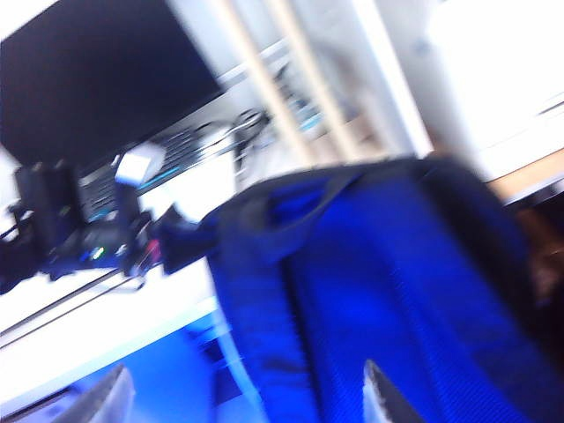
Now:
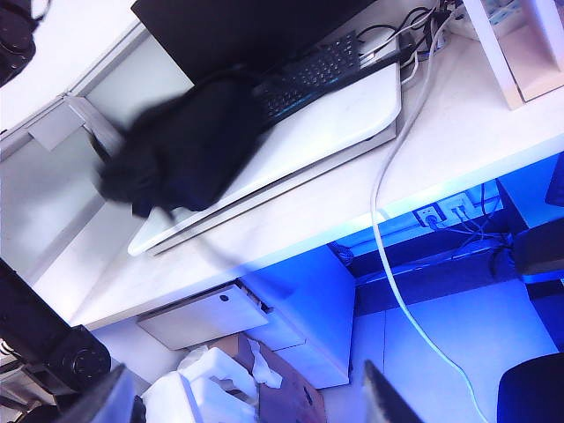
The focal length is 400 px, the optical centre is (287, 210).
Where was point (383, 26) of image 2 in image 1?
[221, 123]
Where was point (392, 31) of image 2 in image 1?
[228, 127]
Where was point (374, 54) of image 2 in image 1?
[213, 146]
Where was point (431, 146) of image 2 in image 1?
hidden
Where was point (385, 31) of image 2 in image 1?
[223, 126]
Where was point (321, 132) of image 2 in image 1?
hidden
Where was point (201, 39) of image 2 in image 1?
[30, 123]
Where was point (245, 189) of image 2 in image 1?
[78, 281]
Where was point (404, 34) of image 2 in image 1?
[238, 132]
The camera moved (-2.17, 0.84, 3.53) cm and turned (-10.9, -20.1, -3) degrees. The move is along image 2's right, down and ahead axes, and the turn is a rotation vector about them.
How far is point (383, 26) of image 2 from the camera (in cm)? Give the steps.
In image 1: (221, 123)
Lens distortion: small
Without the rotation = (221, 123) rotated by (10.9, 20.1, 3) degrees = (371, 37)
Disparity in x = 371 - 383 = -12 px
Pixels from centre = 371 - 287 = 84 px
Depth = (focal length * move right - pixels from centre * move ahead) / disparity = (400 * (-2.17) - 84 * 3.53) / (-12) = (-868 - 296.52) / (-12) = -1164.52 / (-12) = 97.0 cm
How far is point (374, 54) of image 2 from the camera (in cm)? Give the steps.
In image 1: (213, 146)
Lens distortion: small
Without the rotation = (213, 146) rotated by (10.9, 20.1, 3) degrees = (361, 64)
Disparity in x = 361 - 374 = -13 px
Pixels from centre = 361 - 287 = 74 px
Depth = (focal length * move right - pixels from centre * move ahead) / disparity = (400 * (-2.17) - 74 * 3.53) / (-13) = (-868 - 261.22) / (-13) = -1129.22 / (-13) = 86.9 cm
